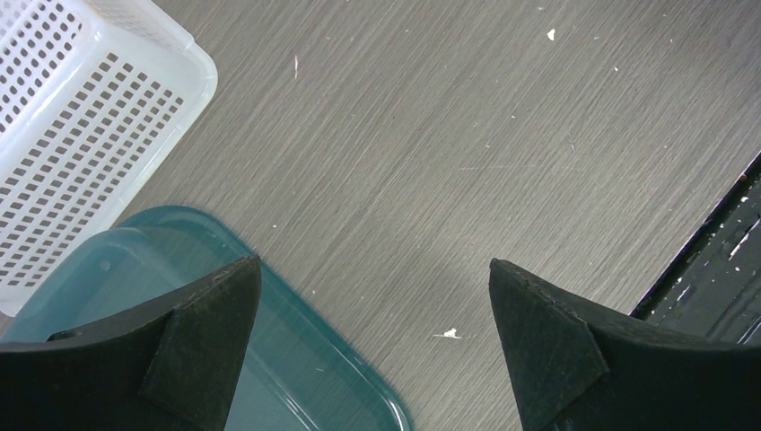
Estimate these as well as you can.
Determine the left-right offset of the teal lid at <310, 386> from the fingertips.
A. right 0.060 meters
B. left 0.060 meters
B.
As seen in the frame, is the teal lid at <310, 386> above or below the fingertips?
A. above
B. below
B.
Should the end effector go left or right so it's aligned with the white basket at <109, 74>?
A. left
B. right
A.
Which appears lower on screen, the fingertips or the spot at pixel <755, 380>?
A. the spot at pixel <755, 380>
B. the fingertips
A.
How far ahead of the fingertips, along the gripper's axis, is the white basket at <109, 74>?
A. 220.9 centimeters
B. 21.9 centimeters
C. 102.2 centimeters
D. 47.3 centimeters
B.
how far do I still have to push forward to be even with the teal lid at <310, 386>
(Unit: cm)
2.4 centimeters
